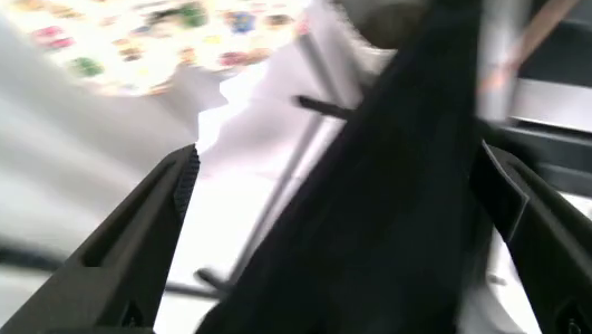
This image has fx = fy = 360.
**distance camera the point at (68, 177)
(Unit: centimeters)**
121 centimeters.

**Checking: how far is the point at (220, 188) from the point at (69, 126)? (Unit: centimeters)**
52 centimeters.

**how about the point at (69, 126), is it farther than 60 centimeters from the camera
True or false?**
True.

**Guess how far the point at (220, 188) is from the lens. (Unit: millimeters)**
1342 millimeters.

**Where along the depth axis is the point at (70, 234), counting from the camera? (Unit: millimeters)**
1286 millimeters.

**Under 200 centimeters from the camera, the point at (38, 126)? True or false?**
True.

